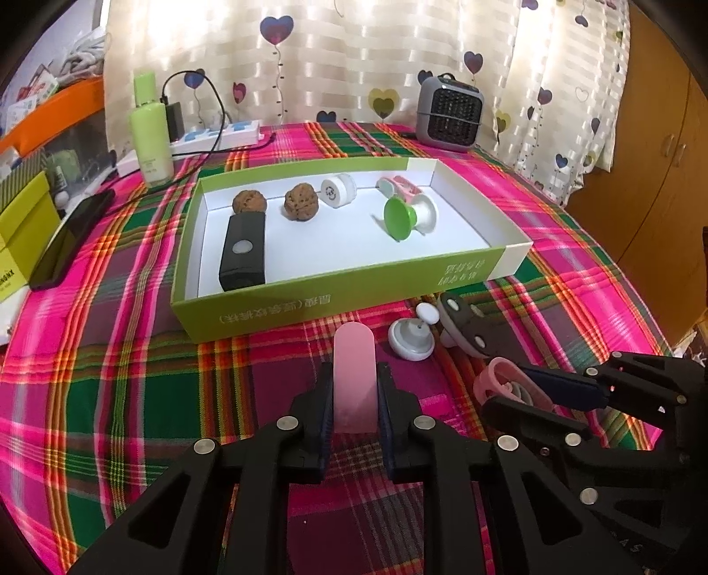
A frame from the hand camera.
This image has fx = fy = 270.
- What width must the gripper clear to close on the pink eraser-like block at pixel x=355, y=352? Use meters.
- 0.017 m
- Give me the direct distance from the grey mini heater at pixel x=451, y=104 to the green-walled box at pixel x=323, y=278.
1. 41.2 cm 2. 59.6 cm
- 1
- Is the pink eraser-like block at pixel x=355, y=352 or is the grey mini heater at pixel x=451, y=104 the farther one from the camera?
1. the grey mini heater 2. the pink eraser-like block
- 1
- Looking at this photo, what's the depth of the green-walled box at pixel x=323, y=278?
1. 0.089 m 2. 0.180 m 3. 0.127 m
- 3
